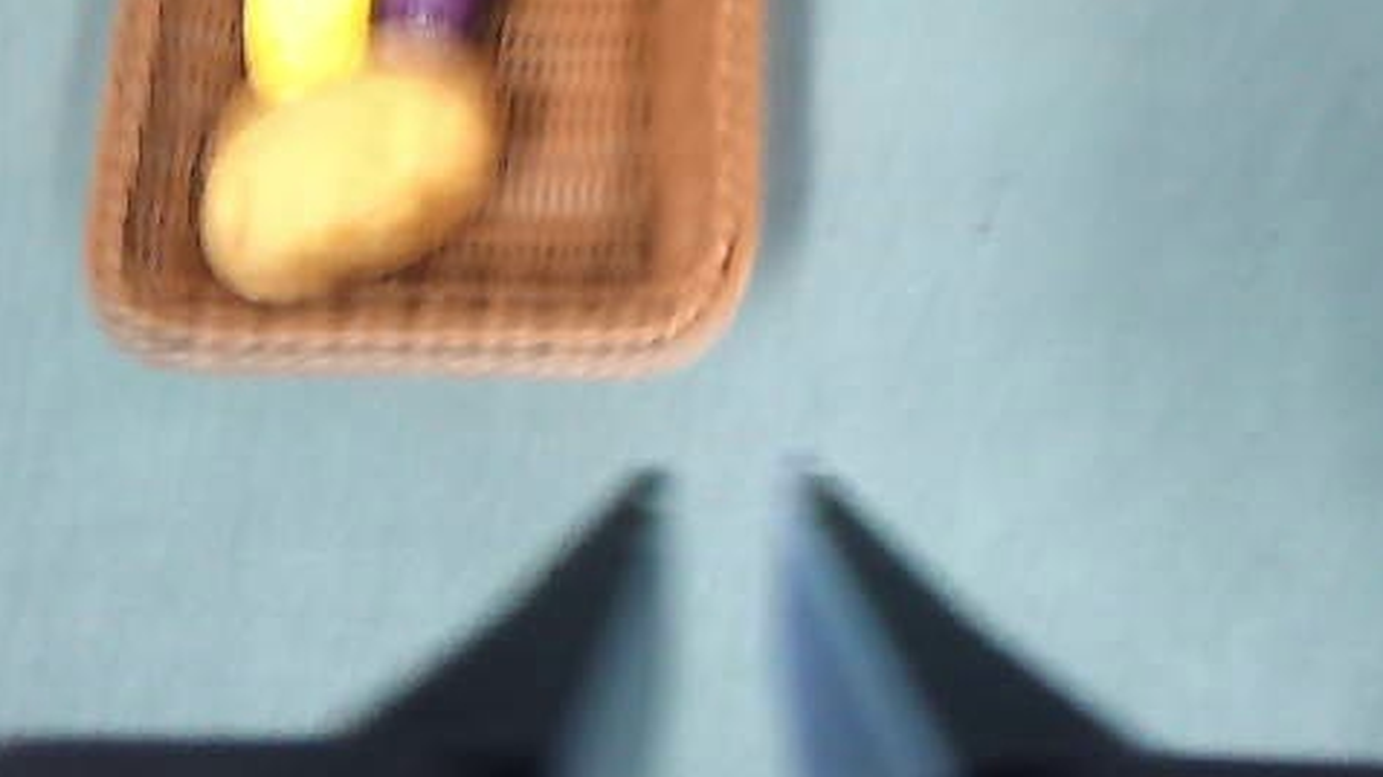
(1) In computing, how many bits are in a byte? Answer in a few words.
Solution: Eight bits
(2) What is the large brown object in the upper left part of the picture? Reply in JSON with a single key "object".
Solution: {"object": "basket"}
(3) how long the potato at x=349, y=187 is? Round it. Don't use digits.
Solution: nine centimetres
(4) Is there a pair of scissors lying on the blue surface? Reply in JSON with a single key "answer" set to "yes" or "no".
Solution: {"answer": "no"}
(5) How wide does the potato at x=349, y=187 measure? Round it. Don't use digits.
Solution: six centimetres
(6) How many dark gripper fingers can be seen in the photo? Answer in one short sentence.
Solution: There are two dark gripper fingers.
